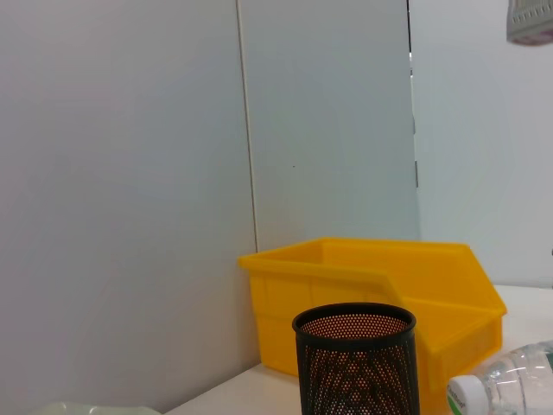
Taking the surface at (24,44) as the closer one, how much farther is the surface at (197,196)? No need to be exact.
0.13 m

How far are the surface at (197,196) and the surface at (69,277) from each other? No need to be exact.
0.15 m

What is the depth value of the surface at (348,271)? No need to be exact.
0.46 m

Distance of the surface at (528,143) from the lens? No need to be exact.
0.81 m

